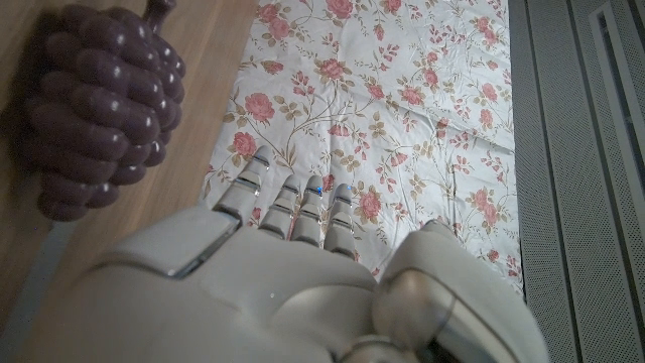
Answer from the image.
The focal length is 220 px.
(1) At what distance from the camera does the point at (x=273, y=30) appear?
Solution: Maybe 0.548 m.
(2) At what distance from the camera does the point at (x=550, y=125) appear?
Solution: Maybe 1.221 m.
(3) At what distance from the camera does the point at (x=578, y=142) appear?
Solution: Maybe 1.095 m.
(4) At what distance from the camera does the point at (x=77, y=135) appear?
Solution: Maybe 0.113 m.
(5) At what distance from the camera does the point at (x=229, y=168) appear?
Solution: Maybe 0.460 m.
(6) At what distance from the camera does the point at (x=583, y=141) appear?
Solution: Maybe 1.082 m.
